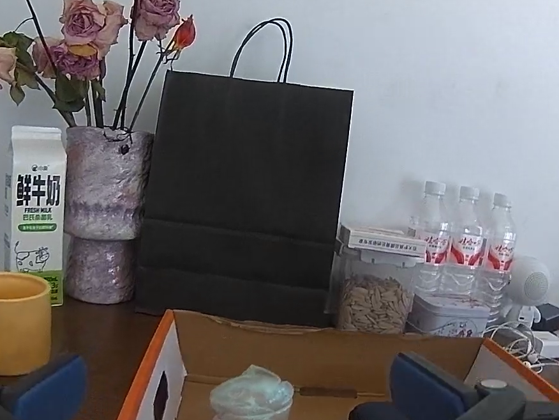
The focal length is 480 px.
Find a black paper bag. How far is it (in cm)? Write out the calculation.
Position in the image: (242, 195)
Edges: (144, 190), (339, 210)
Apparent size = √((339 - 144)² + (210 - 190)²) = 196 px
Physical size ≈ 25.6 cm
Depth = focal length · physical size / apparent size = 480 · 25.6 / 196 = 62.7 cm
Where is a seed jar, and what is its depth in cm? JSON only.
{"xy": [372, 302], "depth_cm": 62.0}
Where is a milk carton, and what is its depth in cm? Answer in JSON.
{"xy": [36, 213], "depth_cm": 56.7}
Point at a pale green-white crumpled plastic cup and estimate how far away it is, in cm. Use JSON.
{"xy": [251, 411], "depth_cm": 32.0}
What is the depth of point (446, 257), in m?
0.681
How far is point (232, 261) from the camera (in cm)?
62.6
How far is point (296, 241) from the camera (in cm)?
61.8
